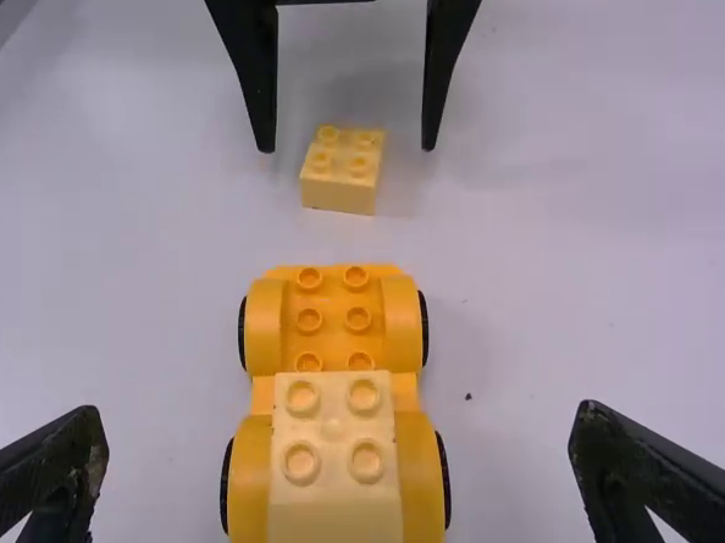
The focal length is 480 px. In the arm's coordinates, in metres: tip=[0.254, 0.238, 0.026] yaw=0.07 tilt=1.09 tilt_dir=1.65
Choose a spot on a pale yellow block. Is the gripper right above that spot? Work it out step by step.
Pale yellow block: at (335, 445)
Spot straight below the gripper: (340, 462)
Gap right in the picture ≈ -0.002 m
Gap up in the picture ≈ 0.003 m
Picture right, in the arm's axes = (cos(yaw), sin(yaw)) = (cos(0.07), sin(0.07)) = (0.998, 0.070)
Picture up, in the arm's axes = (-sin(yaw), cos(yaw)) = (-0.070, 0.998)
Move = gap right × picture right + gap up × picture up = -0.002 × (0.998, 0.070) + 0.003 × (-0.070, 0.998) = (-0.002, 0.003) m
New position = tip + move = (0.254, 0.238) + (-0.002, 0.003) = (0.252, 0.241) m
Distance to move = √((-0.002)² + 0.003²) = 0.004 m
Lined up (within 0.02 m)? 0.004 < 0.02, so yes
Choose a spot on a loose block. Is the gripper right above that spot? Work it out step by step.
Loose block: at (343, 171)
Spot straight below the gripper: (340, 462)
Gap right in the picture ≈ 0.001 m
Gap up in the picture ≈ 0.117 m
Picture right, in the arm's axes = (cos(yaw), sin(yaw)) = (cos(0.07), sin(0.07)) = (0.998, 0.070)
Picture up, in the arm's axes = (-sin(yaw), cos(yaw)) = (-0.070, 0.998)
Move = gap right × picture right + gap up × picture up = 0.001 × (0.998, 0.070) + 0.117 × (-0.070, 0.998) = (-0.007, 0.117) m
New position = tip + move = (0.254, 0.238) + (-0.007, 0.117) = (0.247, 0.355) m
Distance to move = √((-0.007)² + 0.117²) = 0.117 m
Lined up (within 0.02 m)? 0.117 ≥ 0.02, so no
